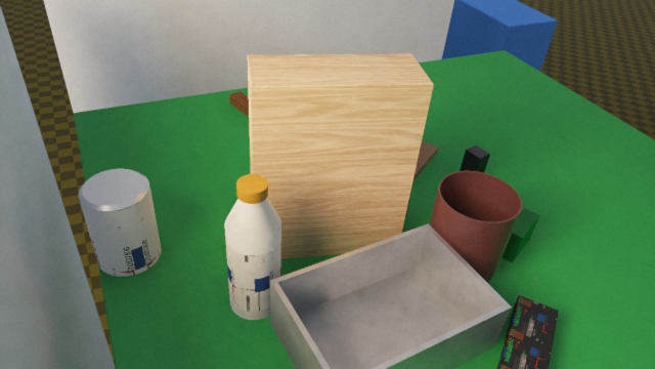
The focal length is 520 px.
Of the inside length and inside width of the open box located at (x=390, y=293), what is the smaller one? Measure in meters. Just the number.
0.127
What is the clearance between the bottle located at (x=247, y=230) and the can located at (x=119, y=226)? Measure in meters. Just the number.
0.105
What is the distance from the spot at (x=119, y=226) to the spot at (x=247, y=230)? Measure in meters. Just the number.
0.159
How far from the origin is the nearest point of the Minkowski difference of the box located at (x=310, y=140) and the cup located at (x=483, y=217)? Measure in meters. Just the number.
0.031
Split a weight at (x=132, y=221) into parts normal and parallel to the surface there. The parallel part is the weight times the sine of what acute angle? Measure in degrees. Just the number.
90
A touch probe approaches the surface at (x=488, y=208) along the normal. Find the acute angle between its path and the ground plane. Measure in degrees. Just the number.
1
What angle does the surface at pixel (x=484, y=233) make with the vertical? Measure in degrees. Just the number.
0
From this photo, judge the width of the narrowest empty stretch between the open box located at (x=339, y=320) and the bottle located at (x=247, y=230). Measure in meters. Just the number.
0.009
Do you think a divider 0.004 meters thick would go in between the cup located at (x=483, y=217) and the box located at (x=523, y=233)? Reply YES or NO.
YES
